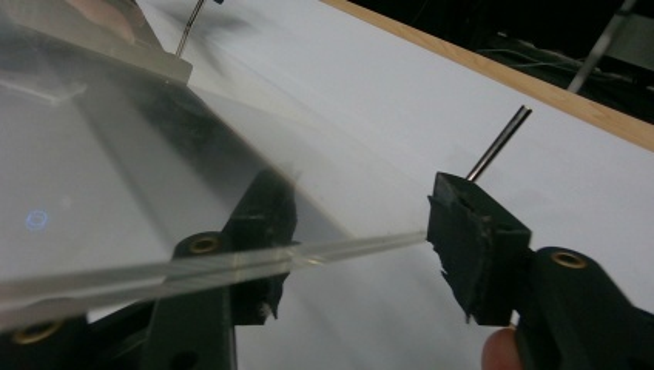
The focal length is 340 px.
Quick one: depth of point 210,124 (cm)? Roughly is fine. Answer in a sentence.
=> Point 210,124 sits about 24 centimetres away.
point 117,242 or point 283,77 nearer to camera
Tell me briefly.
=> Point 117,242, by the look of it.
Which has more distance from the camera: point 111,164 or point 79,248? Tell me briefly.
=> Looks like point 111,164.
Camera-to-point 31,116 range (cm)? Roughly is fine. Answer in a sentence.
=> It's about 24 centimetres away.
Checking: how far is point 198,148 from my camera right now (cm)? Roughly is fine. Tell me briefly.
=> Approximately 22 centimetres.
